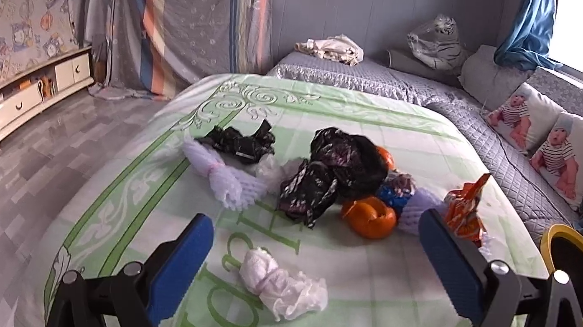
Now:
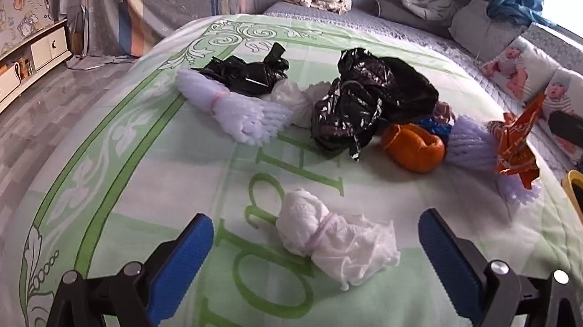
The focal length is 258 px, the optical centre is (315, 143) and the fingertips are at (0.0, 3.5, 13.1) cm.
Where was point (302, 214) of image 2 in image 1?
[255, 266]
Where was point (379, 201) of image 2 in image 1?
[326, 261]
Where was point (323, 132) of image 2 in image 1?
[281, 207]
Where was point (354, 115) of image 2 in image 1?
[309, 194]
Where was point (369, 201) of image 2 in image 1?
[318, 260]
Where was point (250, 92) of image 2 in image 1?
[241, 161]
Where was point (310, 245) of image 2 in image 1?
[259, 287]
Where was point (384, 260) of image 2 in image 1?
[308, 305]
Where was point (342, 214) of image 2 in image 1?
[288, 268]
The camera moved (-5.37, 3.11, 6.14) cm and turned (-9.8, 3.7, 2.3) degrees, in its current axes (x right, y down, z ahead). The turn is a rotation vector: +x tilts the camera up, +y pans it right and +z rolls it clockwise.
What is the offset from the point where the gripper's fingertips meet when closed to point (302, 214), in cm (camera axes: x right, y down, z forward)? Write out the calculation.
Same point in image 1: (255, 266)
Lens distortion: too large to triangulate
Estimated depth ≈ 15.0 cm
Right of the camera ≈ -0.8 cm
Down from the camera ≈ 4.3 cm
Offset = (right, down, depth) - fingertips = (-0.8, 4.3, 15.0) - (0.0, 3.5, 13.1) = (-0.8, 0.8, 1.9) cm
Between the fingers? no
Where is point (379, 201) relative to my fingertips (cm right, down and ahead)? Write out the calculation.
Same point in image 1: (326, 261)
Lens distortion: small
Without the rotation = (326, 261) rotated by (9.8, -3.7, -2.3) degrees = (313, 211)
Parallax in x = 313 - 379 = -66 px
Pixels from centre = 313 - 315 = -2 px
Depth = (focal length · move right - pixels from centre · move ahead) / parallax = (258 · (-5.37) - (-2) · 6.14) / (-66) = (-1385.46 - (-12.28)) / (-66) = -1373.18 / (-66) = 20.8 cm
Right of the camera ≈ 5.4 cm
Down from the camera ≈ 4.9 cm
Offset = (right, down, depth) - fingertips = (5.4, 4.9, 20.8) - (0.0, 3.5, 13.1) = (5.4, 1.4, 7.7) cm
Between the fingers? no
